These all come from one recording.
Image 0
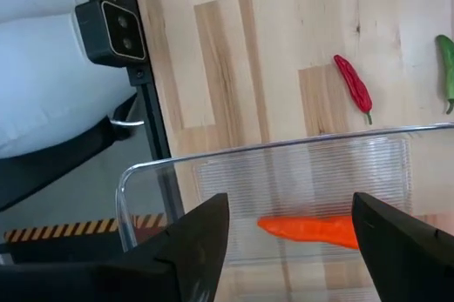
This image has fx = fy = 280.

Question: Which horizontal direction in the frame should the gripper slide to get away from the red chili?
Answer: Left.

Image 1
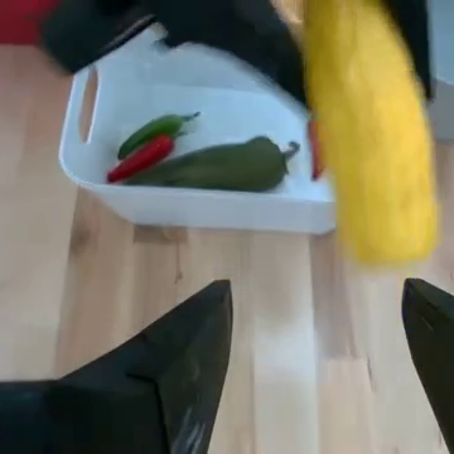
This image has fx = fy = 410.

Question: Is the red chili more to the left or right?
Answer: Left.

